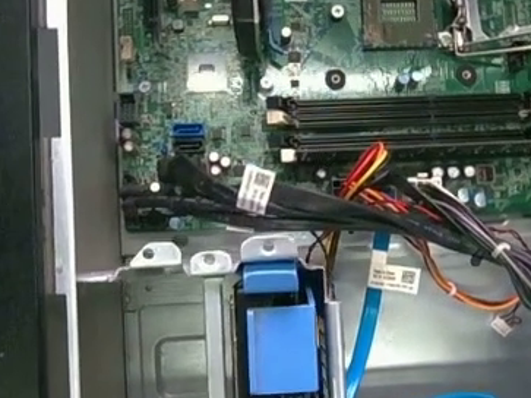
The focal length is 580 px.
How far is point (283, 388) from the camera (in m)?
0.175
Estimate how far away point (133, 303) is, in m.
0.325
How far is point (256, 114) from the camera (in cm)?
32.0
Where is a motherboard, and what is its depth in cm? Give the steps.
Location: (294, 10)
Opposite edges: (116, 41), (530, 41)
Span in the image = 530 - 116 = 414 px
Actual span ~ 22.8 cm
Distance = focal length * actual span / span in the image = 580 * 22.8 / 414 = 31.9 cm
